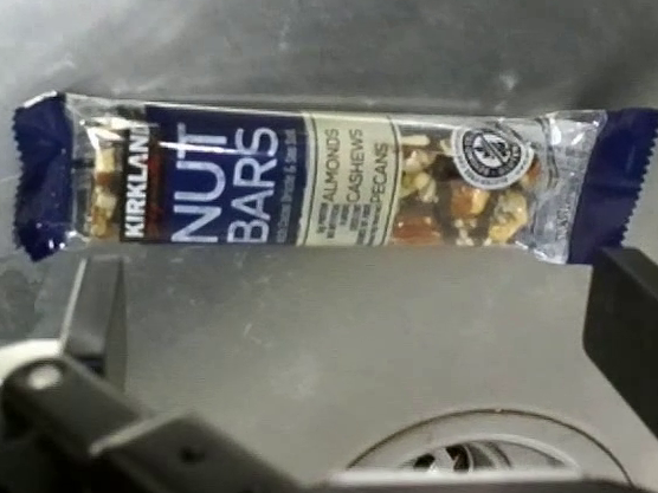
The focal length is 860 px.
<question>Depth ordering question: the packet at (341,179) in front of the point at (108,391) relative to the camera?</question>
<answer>Nope</answer>
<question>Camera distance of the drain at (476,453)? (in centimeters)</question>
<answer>28.7</answer>
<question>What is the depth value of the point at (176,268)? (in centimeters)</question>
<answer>23.6</answer>
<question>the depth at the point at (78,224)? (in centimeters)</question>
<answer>21.1</answer>
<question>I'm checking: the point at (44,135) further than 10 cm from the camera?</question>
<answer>Yep</answer>
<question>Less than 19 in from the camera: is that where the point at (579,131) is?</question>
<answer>Yep</answer>
